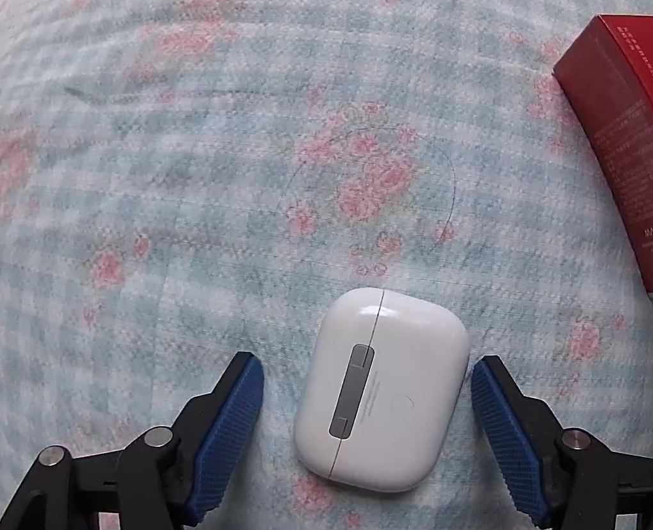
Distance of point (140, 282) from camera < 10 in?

Yes.

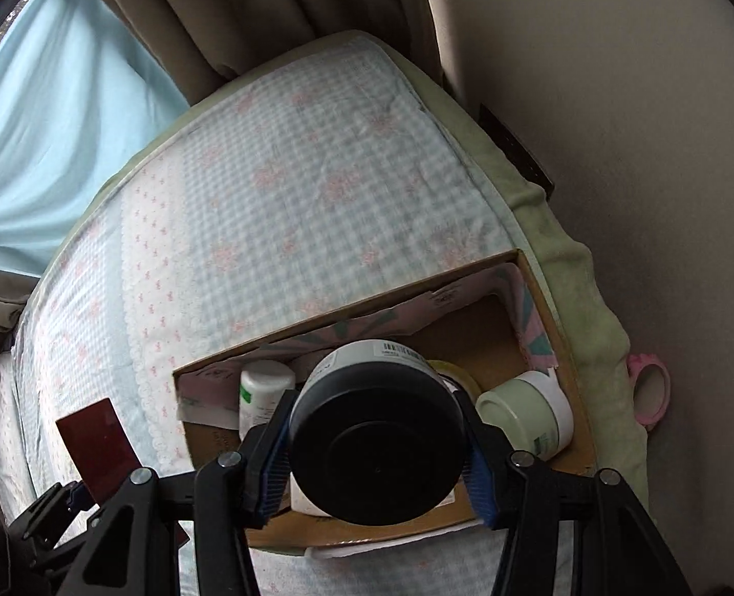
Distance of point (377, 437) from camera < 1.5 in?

No.

